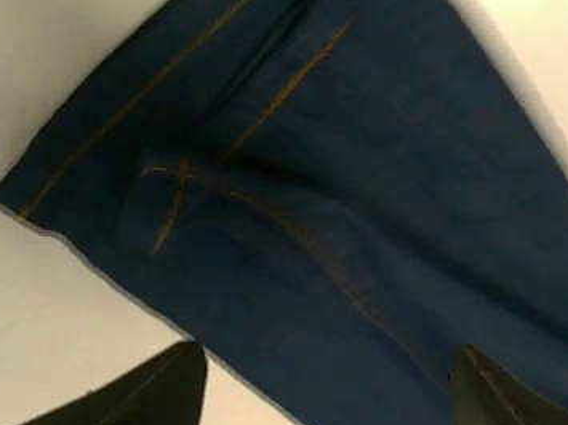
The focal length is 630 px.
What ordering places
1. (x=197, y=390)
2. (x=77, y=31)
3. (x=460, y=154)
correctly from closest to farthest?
(x=197, y=390)
(x=77, y=31)
(x=460, y=154)

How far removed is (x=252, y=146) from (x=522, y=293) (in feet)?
0.477

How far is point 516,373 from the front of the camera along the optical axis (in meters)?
0.307

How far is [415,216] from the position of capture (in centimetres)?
26.1

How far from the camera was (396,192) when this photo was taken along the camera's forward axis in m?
0.255

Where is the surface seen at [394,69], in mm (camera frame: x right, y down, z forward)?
(40, -52, 232)

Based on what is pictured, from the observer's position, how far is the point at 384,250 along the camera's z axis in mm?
264

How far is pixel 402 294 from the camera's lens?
274mm

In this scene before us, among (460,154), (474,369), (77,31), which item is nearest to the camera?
(474,369)

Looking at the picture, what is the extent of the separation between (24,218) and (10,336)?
0.060 meters

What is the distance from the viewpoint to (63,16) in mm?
213

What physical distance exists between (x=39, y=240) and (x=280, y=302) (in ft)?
0.325

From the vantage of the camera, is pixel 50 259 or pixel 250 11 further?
pixel 50 259

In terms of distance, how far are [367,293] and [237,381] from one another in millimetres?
76

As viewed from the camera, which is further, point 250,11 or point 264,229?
point 264,229

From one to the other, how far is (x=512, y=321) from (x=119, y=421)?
0.233m

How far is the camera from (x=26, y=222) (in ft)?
0.782

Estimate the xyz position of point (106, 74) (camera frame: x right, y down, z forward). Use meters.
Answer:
(-0.058, -0.045, 0.221)

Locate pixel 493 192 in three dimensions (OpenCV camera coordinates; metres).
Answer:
(0.089, -0.009, 0.261)

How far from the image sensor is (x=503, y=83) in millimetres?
240

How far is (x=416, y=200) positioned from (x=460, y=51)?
0.197 feet

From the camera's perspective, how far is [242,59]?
0.736 feet

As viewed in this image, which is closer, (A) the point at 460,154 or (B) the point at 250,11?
(B) the point at 250,11
